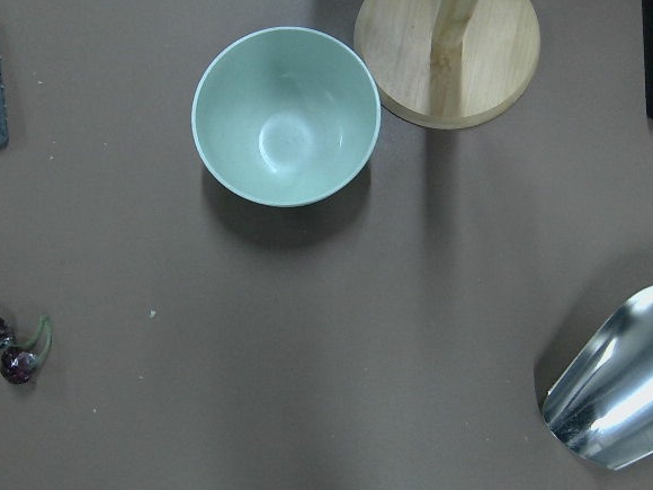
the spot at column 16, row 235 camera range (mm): 416
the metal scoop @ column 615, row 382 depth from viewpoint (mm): 368
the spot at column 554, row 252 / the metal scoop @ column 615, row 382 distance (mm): 101
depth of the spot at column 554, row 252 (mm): 404
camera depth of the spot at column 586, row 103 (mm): 422
